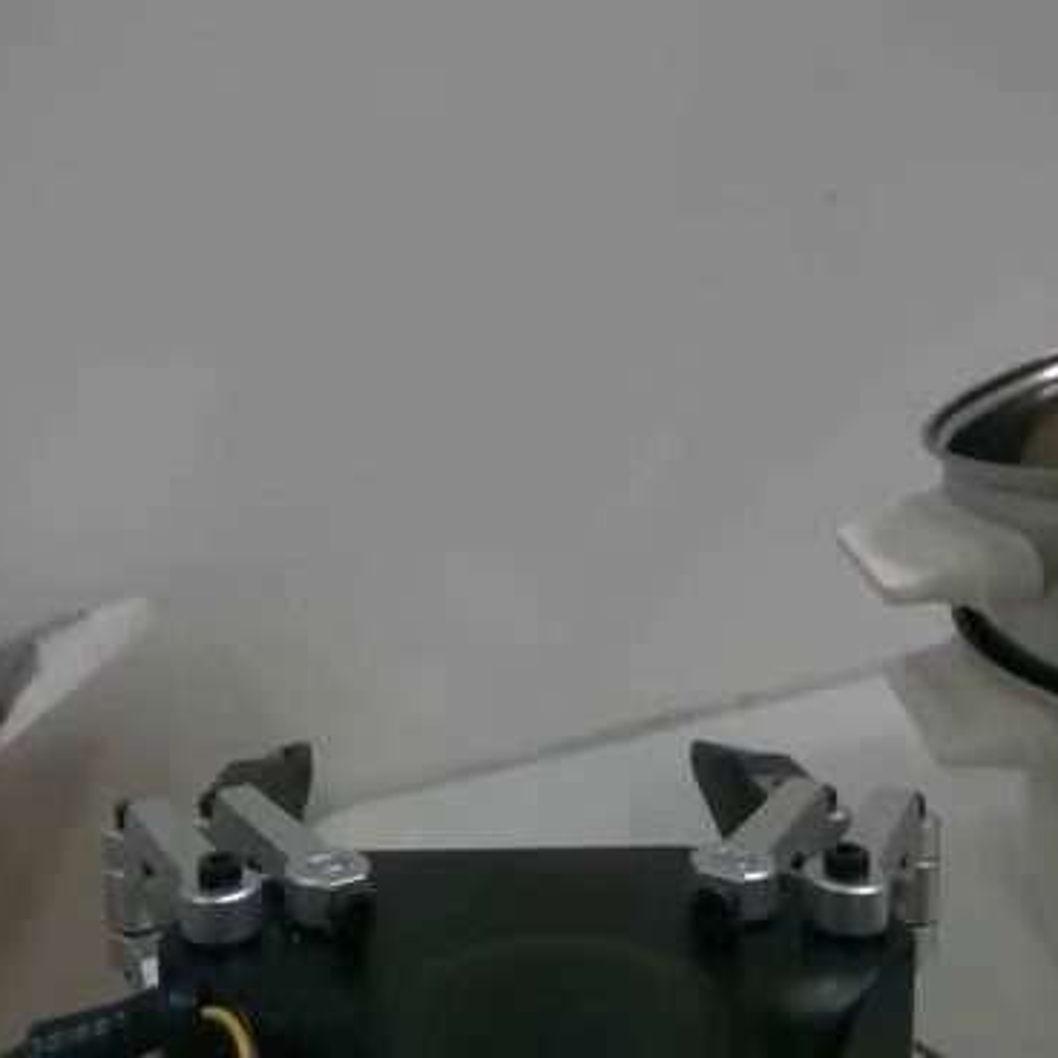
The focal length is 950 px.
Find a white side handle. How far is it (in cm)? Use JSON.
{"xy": [935, 556], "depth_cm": 30.6}
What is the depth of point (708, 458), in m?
0.65
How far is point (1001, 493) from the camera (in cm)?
29.3
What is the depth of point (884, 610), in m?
0.66
